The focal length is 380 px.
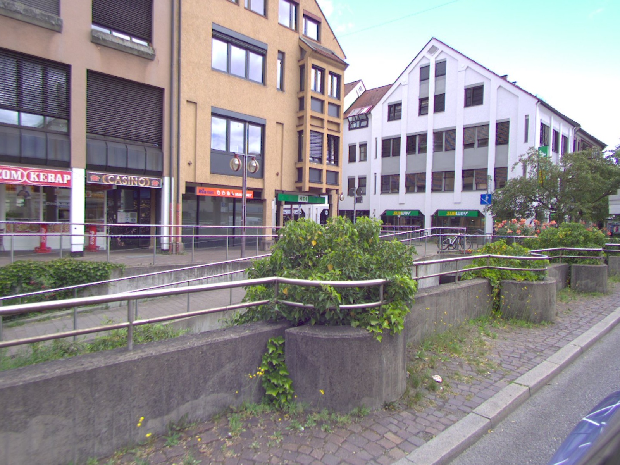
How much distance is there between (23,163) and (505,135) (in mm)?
35750

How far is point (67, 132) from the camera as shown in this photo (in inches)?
502

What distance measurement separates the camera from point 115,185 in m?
16.0

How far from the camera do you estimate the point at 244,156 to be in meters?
17.7

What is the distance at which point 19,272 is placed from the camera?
9.85 meters

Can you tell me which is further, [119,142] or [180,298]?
[119,142]

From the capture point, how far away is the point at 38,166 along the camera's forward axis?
13093 mm

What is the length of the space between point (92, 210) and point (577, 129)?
39.5m

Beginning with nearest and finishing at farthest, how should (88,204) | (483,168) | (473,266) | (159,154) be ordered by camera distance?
(473,266)
(159,154)
(88,204)
(483,168)

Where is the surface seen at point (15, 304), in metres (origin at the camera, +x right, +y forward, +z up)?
(-7.39, 9.23, -1.75)

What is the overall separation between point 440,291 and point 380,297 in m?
6.16

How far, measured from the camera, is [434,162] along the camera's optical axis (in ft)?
111

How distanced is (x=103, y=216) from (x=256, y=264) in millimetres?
14250

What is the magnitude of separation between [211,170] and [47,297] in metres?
8.38

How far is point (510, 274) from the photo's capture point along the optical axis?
635cm

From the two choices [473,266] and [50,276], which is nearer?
[473,266]

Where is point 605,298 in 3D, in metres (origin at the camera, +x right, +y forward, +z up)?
(5.97, 8.22, -1.29)

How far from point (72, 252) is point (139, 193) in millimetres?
4544

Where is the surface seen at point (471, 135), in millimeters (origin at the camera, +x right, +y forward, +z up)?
(12918, 31827, 7496)

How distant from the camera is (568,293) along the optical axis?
8.09m

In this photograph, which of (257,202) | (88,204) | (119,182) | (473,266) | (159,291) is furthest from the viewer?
(257,202)

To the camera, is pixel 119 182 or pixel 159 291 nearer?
pixel 159 291

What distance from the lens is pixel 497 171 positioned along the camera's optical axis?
100ft
